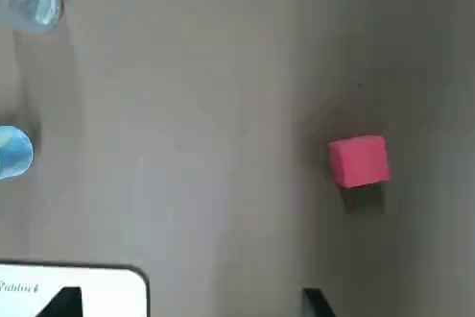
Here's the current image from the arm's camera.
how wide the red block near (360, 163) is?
Approximately 0.079 m.
